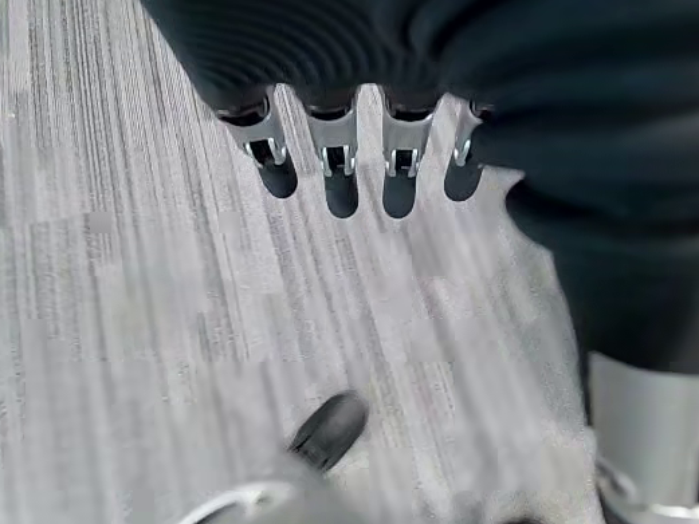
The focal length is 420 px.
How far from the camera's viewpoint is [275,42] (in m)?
0.073

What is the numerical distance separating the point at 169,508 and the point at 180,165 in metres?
0.457

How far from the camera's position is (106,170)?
639 mm

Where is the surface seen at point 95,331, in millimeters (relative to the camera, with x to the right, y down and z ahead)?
(-326, 91, 566)

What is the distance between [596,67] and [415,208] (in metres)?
0.582

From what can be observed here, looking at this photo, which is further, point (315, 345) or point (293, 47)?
point (315, 345)

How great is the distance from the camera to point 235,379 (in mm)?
550

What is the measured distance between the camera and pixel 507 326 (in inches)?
22.65

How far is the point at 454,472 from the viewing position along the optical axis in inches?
20.67

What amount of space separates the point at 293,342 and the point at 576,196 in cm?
52.8

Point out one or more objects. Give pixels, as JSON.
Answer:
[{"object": "dark ribbed cover", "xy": [277, 14]}]

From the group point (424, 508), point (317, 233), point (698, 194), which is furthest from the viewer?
point (317, 233)

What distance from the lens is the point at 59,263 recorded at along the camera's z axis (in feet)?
1.951

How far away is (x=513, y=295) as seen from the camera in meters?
0.588

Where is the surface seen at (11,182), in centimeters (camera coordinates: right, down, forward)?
(-47.2, -11.0, 62.9)

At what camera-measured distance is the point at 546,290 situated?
0.590 meters

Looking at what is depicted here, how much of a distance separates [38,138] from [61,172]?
6.8 centimetres

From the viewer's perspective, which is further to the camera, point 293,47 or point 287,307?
point 287,307
